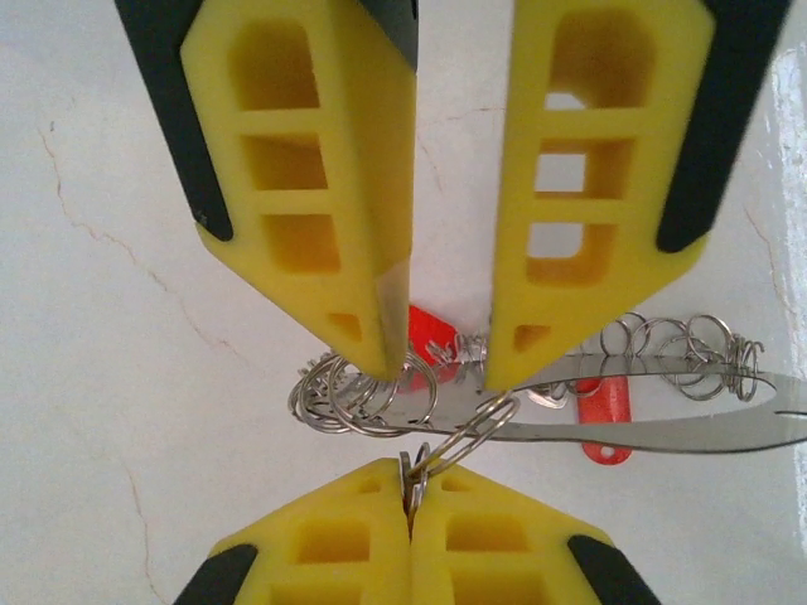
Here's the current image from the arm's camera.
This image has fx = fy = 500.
camera depth of the red tags @ (603, 406) ... 8.7 inches
the red tags @ (603, 406) side relative to gripper (left/right) ... right
